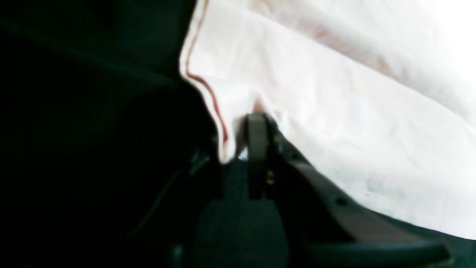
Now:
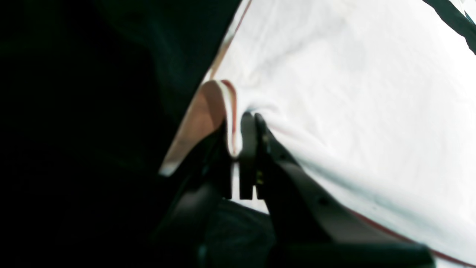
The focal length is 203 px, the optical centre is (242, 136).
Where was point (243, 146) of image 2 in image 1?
moved
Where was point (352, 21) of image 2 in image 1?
out of view
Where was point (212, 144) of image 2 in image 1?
on the gripper
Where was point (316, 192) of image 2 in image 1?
on the gripper
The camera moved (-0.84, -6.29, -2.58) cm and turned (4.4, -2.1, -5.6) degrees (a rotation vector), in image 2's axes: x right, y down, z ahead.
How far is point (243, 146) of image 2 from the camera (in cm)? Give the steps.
Match in image 1: it moved, so can't triangulate
Depth ≈ 10.0 cm
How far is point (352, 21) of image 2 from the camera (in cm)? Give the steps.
Match in image 1: out of view, so can't triangulate
Depth ≈ 22.8 cm
